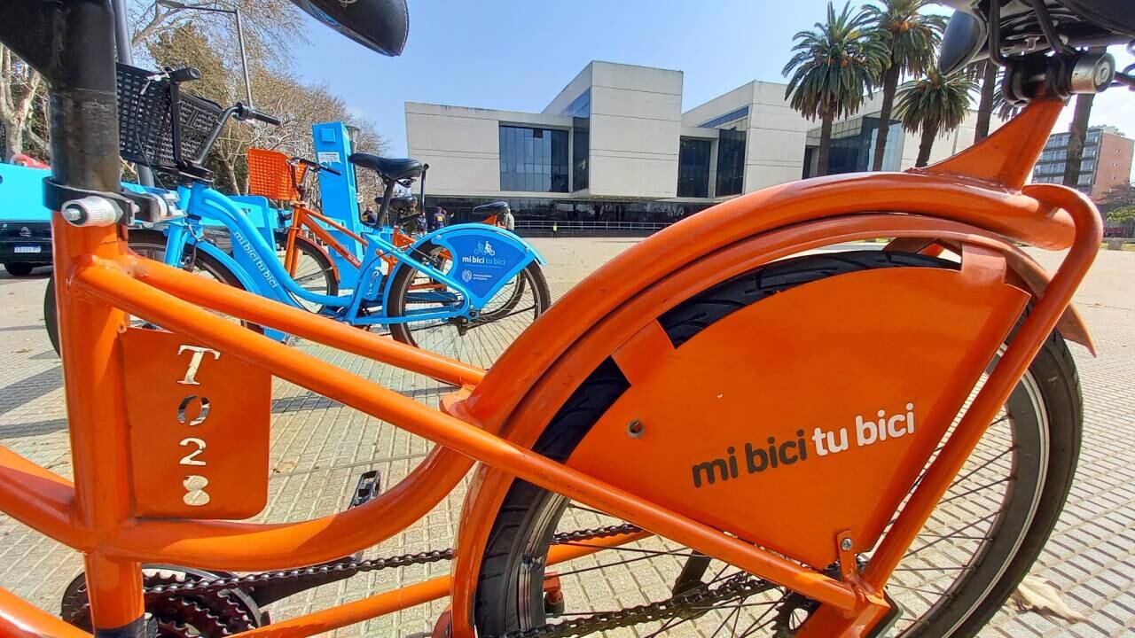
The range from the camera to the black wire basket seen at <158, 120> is 67.0 in.
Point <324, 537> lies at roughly 29.9 in from the camera.
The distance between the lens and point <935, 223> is 29.7 in.
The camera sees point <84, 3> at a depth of 25.7 in.
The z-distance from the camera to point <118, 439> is 29.2 in.
